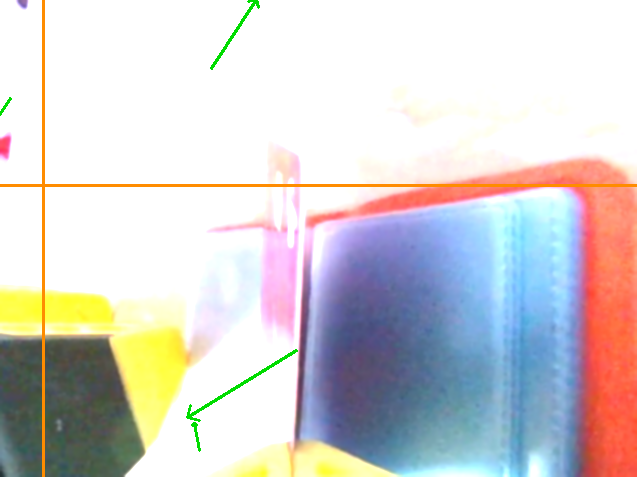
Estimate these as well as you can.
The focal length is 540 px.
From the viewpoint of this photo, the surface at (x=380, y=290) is 11.4cm away.
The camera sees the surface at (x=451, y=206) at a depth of 10.5cm.
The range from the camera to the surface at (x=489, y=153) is 11.1cm.
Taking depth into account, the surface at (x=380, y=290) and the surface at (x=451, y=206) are 2.3cm apart.
